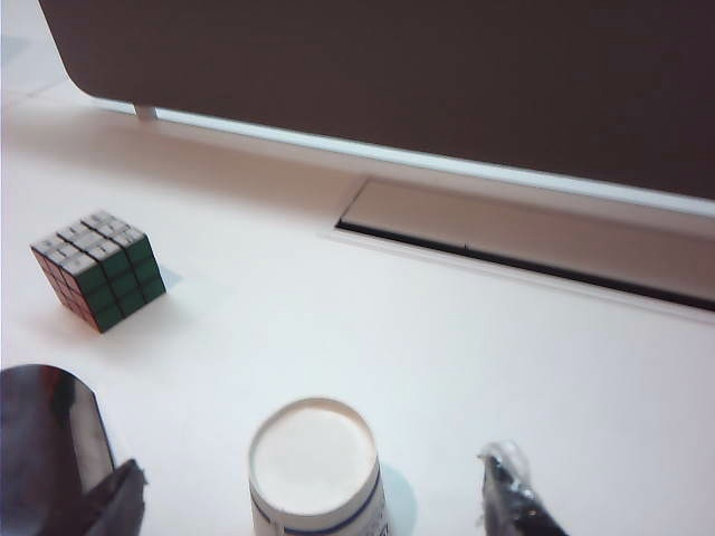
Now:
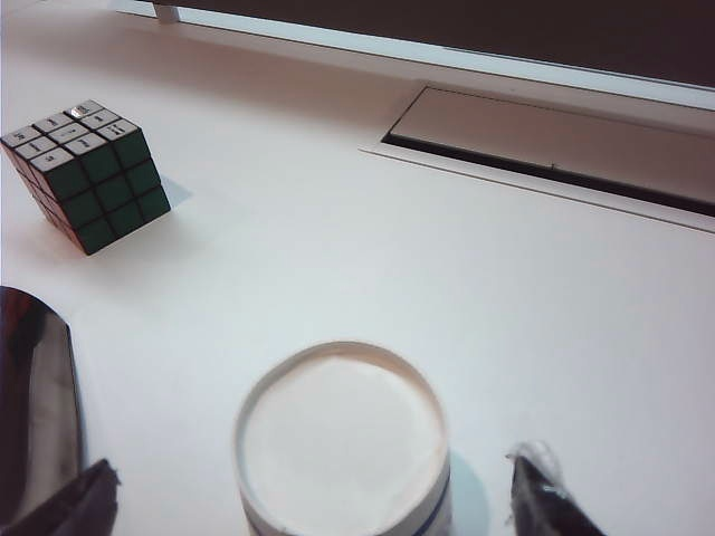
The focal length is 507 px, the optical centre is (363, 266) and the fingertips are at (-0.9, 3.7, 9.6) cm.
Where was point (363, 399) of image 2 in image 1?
[325, 432]
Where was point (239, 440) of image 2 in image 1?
[252, 461]
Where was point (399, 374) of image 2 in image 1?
[347, 416]
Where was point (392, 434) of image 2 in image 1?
[342, 452]
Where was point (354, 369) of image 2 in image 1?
[319, 414]
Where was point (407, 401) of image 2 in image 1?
[351, 432]
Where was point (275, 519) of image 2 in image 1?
[277, 505]
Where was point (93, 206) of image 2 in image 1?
[108, 295]
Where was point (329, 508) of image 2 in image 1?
[307, 496]
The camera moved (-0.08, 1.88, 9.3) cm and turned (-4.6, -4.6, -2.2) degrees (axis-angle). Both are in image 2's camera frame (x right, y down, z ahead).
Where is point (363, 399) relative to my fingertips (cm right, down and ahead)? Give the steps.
Match in image 1: (325, 432)
Lens distortion: small, but the shift is too small to rely on once the turn is undone
Depth ~ 13.3 cm
Right of the camera = (x - centre x) * depth / focal length = (363 - 363) * 13.3 / 507 = 0.0 cm
Down from the camera = (y - centre y) * depth / focal length = (399 - 266) * 13.3 / 507 = 3.5 cm
Offset = (right, down, depth) - fingertips = (0.0, 3.5, 13.3) - (-0.9, 3.7, 9.6) = (0.9, -0.2, 3.7) cm
Would the fingertips close on that exact spot? no
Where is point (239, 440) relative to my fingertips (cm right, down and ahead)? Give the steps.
Match in image 1: (252, 461)
Lens distortion: small
Without the rotation = (252, 461) rotated by (4.6, 4.6, 2.2) degrees = (290, 410)
Shift in x = 290 - 239 = 51 px
Pixels from centre = 290 - 363 = -73 px
Depth = (focal length * move right - pixels from centre * move ahead) / shift = (507 * (-0.08) - (-73) * 9.3) / 51 = (-40.56 - (-678.9)) / 51 = 638.34 / 51 = 12.5 cm
Right of the camera = (x - centre x) * depth / focal length = (239 - 363) * 12.5 / 507 = -3.1 cm
Down from the camera = (y - centre y) * depth / focal length = (440 - 266) * 12.5 / 507 = 4.3 cm
Offset = (right, down, depth) - fingertips = (-3.1, 4.3, 12.5) - (-0.9, 3.7, 9.6) = (-2.2, 0.6, 2.9) cm
Would the fingertips close on that exact spot? no
